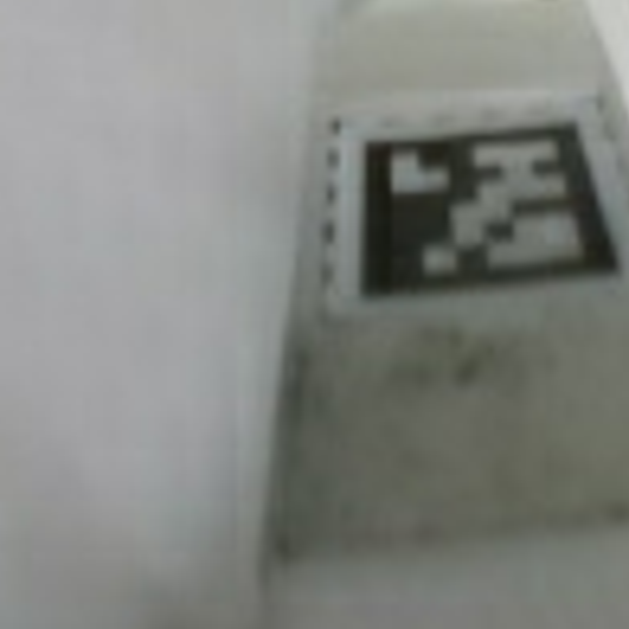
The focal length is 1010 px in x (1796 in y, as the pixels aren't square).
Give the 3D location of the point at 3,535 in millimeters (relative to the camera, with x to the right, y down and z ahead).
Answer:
(-50, 20, 176)

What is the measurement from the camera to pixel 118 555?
175mm

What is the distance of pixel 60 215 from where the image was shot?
0.163 metres

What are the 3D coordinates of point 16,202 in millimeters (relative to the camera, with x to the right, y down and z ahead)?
(-45, -10, 163)

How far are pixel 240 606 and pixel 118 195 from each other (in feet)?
0.145

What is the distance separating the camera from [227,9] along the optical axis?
15.4 cm

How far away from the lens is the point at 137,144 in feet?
0.524

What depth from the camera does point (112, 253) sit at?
16.4 cm

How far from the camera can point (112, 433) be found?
170 mm

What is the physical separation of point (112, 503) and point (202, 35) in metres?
0.047

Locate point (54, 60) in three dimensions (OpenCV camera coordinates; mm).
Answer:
(-38, -21, 158)

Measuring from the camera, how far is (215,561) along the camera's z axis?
0.571 feet

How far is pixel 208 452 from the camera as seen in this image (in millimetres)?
170

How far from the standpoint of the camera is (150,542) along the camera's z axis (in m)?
0.174

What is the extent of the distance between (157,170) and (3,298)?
0.027m
